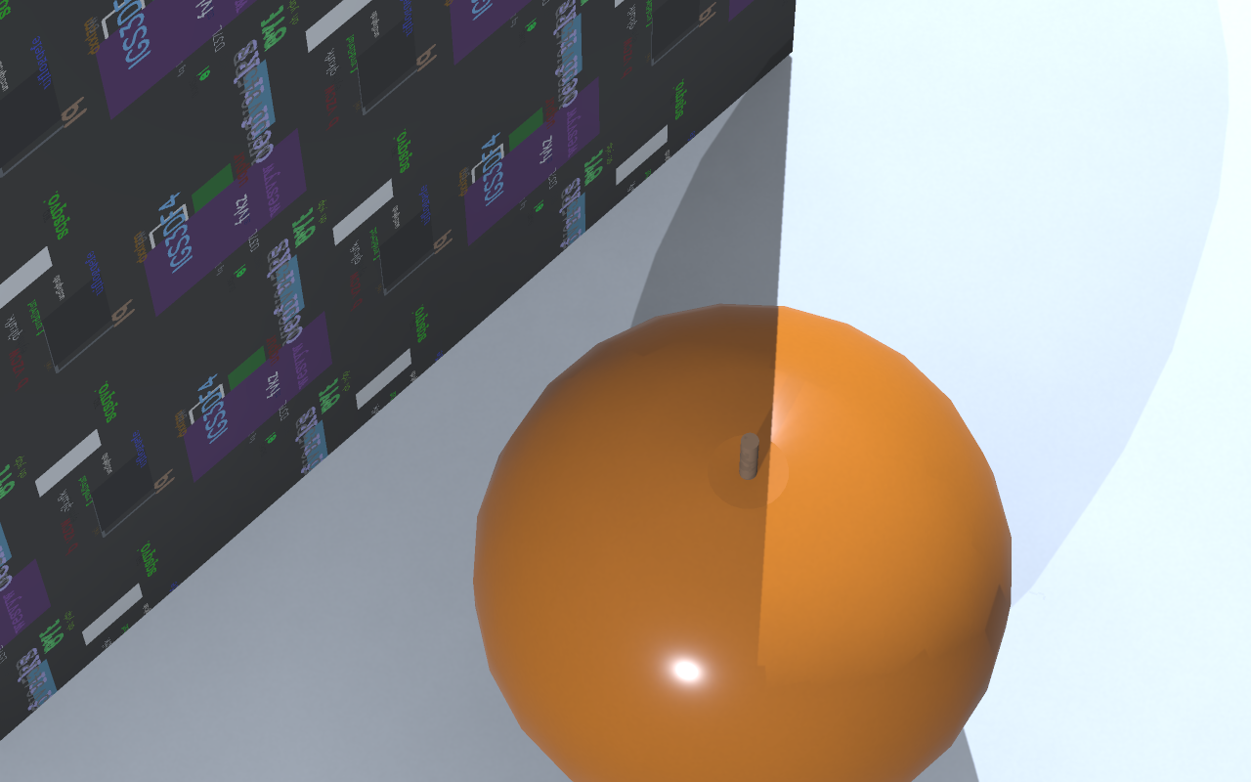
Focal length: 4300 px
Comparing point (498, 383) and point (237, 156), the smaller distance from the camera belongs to point (237, 156).
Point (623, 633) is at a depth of 58.9 centimetres.
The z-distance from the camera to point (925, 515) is 59.5 centimetres.
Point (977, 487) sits 60.7 centimetres from the camera.
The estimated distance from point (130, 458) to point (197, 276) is 3.8 centimetres.
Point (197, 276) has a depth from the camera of 58.6 centimetres.
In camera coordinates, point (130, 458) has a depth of 61.2 centimetres.
